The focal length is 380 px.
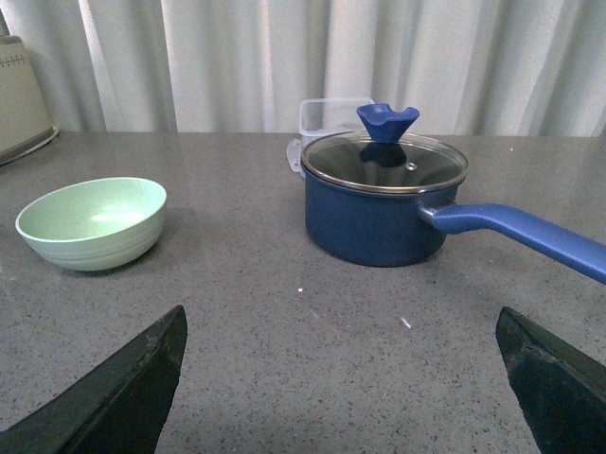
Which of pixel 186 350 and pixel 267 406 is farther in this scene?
pixel 186 350

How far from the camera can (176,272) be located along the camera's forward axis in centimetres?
37.3

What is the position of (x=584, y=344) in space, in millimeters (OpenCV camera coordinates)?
(222, 89, 295)

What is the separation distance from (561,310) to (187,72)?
70.8cm

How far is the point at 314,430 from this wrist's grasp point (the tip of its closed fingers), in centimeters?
16.8

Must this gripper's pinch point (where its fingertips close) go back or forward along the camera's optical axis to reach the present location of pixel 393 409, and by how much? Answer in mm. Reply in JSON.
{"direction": "forward", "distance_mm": 146}

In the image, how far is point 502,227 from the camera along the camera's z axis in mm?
271

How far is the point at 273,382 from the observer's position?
26.4cm

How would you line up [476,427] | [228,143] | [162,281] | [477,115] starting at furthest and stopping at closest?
[477,115], [228,143], [162,281], [476,427]

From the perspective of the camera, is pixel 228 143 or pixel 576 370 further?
pixel 228 143

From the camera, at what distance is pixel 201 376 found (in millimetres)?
268

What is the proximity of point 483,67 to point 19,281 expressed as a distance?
32.00 inches

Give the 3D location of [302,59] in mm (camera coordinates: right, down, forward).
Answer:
(-2, -325, 706)

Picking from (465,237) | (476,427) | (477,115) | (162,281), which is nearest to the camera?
(476,427)

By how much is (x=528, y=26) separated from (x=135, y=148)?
755 millimetres

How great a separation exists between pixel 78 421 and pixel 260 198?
1.522 feet

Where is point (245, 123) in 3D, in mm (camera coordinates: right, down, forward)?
(-121, -228, 792)

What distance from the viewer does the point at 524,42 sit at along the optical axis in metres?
0.694

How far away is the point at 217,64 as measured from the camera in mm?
731

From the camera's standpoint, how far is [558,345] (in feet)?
0.268

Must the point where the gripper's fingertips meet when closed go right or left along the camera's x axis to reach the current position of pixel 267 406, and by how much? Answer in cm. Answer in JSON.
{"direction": "left", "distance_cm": 3.2}

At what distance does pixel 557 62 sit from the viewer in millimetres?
723

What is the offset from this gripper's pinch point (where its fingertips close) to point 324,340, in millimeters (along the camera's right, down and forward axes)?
(9, 64, 196)

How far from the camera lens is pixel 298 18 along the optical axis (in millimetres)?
668

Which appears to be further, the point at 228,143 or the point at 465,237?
the point at 228,143

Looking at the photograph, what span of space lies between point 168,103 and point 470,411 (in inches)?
30.58

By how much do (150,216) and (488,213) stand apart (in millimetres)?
292
